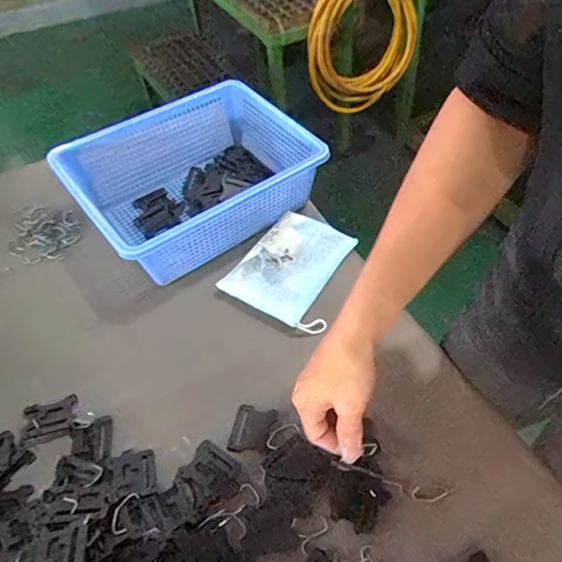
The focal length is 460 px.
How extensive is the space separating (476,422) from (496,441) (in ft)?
0.086

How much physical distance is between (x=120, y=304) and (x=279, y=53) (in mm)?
1090

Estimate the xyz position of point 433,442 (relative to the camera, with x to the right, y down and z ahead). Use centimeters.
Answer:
(16.2, 17.2, 46.3)

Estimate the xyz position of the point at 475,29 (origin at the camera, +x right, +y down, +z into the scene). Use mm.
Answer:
(705, -901, 1643)

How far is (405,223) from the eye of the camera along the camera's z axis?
0.342m

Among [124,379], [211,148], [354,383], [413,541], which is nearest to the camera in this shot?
[354,383]

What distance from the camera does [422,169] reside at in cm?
34.2

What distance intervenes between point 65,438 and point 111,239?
219 millimetres

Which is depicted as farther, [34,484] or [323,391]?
[34,484]

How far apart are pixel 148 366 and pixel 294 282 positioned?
20.4 cm

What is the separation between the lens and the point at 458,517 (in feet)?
1.381

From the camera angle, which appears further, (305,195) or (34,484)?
(305,195)

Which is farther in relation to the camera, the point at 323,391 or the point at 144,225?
the point at 144,225

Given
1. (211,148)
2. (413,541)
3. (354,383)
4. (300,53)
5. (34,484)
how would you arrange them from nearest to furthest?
(354,383) → (413,541) → (34,484) → (211,148) → (300,53)

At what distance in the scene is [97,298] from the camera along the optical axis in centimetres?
65.7

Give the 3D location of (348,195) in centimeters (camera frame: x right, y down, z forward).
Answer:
(27.1, -33.4, 181.5)

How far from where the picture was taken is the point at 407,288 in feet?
1.120

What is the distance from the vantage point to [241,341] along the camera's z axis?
1.901ft

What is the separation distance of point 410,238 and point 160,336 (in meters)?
0.377

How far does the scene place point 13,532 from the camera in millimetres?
438

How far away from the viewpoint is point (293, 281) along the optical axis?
589 millimetres

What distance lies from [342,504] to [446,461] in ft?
0.381

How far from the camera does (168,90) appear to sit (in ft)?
6.312
